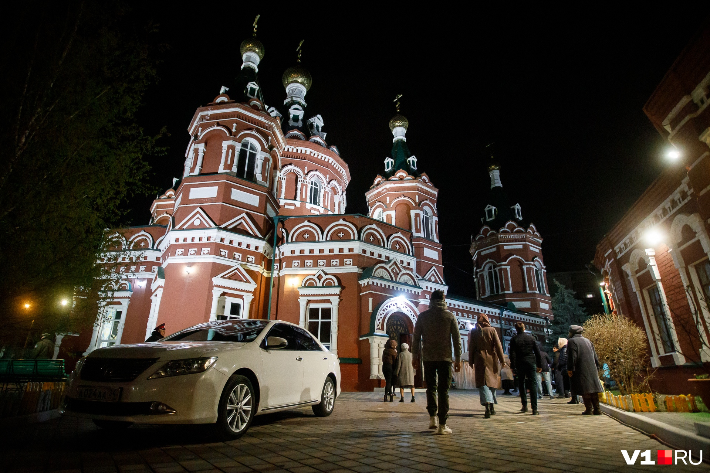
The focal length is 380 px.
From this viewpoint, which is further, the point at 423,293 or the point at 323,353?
the point at 423,293

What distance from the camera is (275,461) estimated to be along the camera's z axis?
11.8 ft

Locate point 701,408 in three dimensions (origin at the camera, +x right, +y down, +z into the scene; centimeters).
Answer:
(562, 279, 618)

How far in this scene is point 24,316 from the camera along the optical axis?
248 inches

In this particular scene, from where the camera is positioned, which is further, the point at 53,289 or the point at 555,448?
the point at 53,289

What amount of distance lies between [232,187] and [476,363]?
14047 millimetres

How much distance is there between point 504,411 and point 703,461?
4.94 meters

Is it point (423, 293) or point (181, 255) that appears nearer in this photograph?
point (181, 255)

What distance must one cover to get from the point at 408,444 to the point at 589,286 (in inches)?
2849

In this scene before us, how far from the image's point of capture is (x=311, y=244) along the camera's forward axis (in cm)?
1820

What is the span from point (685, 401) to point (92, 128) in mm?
11170

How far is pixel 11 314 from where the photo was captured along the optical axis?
19.6 ft

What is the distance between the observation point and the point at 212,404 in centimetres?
438

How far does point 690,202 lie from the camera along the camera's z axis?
8.84 m

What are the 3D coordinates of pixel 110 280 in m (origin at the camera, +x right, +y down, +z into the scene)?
(-5.46, 0.98, 8.53)

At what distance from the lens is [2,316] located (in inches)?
229

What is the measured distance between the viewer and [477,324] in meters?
7.83

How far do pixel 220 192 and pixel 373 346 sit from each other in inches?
385

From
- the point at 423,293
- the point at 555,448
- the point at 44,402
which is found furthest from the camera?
the point at 423,293

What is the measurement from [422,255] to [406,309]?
6.89 m

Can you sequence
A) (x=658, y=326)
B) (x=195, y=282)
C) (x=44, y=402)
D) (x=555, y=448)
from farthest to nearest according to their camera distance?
(x=195, y=282) → (x=658, y=326) → (x=44, y=402) → (x=555, y=448)

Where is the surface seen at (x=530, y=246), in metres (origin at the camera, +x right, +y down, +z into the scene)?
(15.47, 0.90, 33.72)

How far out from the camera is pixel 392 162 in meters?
29.5
